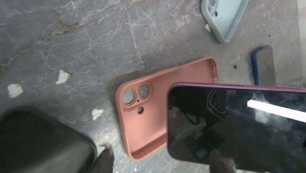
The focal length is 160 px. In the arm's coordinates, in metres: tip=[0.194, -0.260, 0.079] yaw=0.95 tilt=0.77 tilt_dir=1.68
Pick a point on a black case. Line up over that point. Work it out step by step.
Black case: pixel (16, 154)
Spot straight below the gripper: (116, 124)
Error right in the image ≈ -0.070 m
Error up in the image ≈ -0.005 m
Image right, in the arm's axes = (cos(yaw), sin(yaw)) = (cos(0.95), sin(0.95)) = (0.582, 0.813)
Image up, in the arm's axes = (-sin(yaw), cos(yaw)) = (-0.813, 0.582)
Move = error right × image right + error up × image up = -0.070 × (0.582, 0.813) + (-0.005) × (-0.813, 0.582) = (-0.037, -0.060) m
Target = tip + move = (0.194, -0.260) + (-0.037, -0.060) = (0.157, -0.320) m
Length of the move = √((-0.037)² + (-0.060)²) = 0.070 m
Lined up before moving (within 0.02 m)? 0.070 ≥ 0.02, so no
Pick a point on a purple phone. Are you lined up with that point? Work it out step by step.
Purple phone: pixel (260, 122)
Spot straight below the gripper: (116, 124)
Error right in the image ≈ 0.083 m
Error up in the image ≈ 0.009 m
Image right, in the arm's axes = (cos(yaw), sin(yaw)) = (cos(0.95), sin(0.95)) = (0.582, 0.813)
Image up, in the arm's axes = (-sin(yaw), cos(yaw)) = (-0.813, 0.582)
Move = error right × image right + error up × image up = 0.083 × (0.582, 0.813) + 0.009 × (-0.813, 0.582) = (0.041, 0.073) m
Target = tip + move = (0.194, -0.260) + (0.041, 0.073) = (0.235, -0.187) m
Length of the move = √(0.041² + 0.073²) = 0.084 m
Lined up (within 0.02 m)? 0.084 ≥ 0.02, so no
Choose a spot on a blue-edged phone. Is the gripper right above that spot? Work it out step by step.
Blue-edged phone: pixel (264, 66)
Spot straight below the gripper: (116, 124)
Error right in the image ≈ 0.295 m
Error up in the image ≈ 0.054 m
Image right, in the arm's axes = (cos(yaw), sin(yaw)) = (cos(0.95), sin(0.95)) = (0.582, 0.813)
Image up, in the arm's axes = (-sin(yaw), cos(yaw)) = (-0.813, 0.582)
Move = error right × image right + error up × image up = 0.295 × (0.582, 0.813) + 0.054 × (-0.813, 0.582) = (0.128, 0.271) m
Target = tip + move = (0.194, -0.260) + (0.128, 0.271) = (0.322, 0.011) m
Length of the move = √(0.128² + 0.271²) = 0.300 m
Lined up (within 0.02 m)? 0.300 ≥ 0.02, so no
